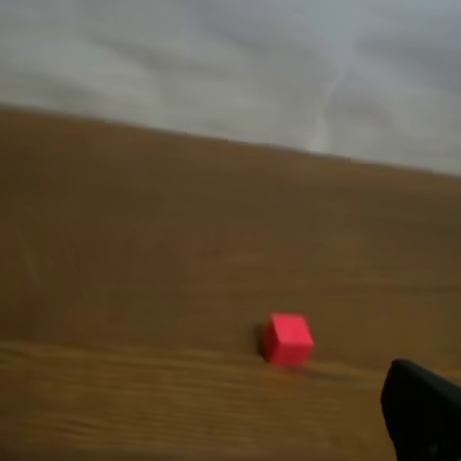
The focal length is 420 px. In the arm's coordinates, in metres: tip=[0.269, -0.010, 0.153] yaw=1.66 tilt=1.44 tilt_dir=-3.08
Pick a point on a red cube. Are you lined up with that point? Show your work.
Red cube: at (287, 338)
Where the gripper would land if lowered vertically: below the picture
Offset right in the picture ≈ 0.095 m
Offset up in the picture ≈ 0.148 m
Picture right, in the arm's axes = (cos(yaw), sin(yaw)) = (cos(1.66), sin(1.66)) = (-0.089, 0.996)
Picture up, in the arm's axes = (-sin(yaw), cos(yaw)) = (-0.996, -0.089)
Move = offset right * picture right + offset up * picture up = 0.095 * (-0.089, 0.996) + 0.148 * (-0.996, -0.089) = (-0.156, 0.081) m
Goal = tip + move = (0.269, -0.010) + (-0.156, 0.081) = (0.113, 0.071) m
Distance to move = sqrt((-0.156)^2 + 0.081^2) = 0.176 m
Lined up (within 0.02 m)? 0.176 >= 0.02, so no
